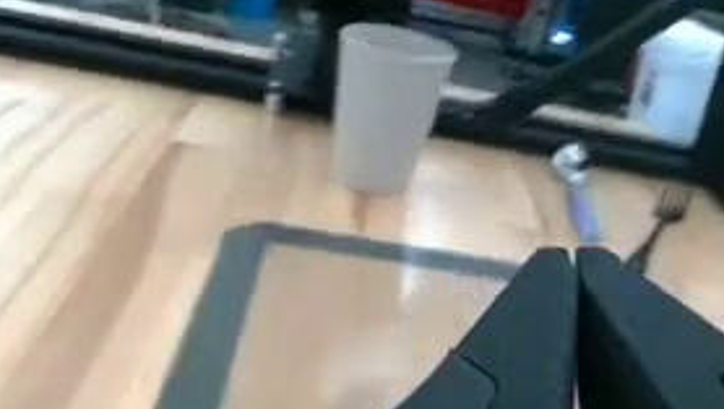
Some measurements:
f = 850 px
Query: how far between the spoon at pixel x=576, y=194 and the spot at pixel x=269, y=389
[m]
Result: 0.386 m
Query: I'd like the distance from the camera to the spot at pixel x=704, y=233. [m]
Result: 0.683 m
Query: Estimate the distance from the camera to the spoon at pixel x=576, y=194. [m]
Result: 0.705 m
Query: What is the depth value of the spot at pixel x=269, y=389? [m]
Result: 0.405 m
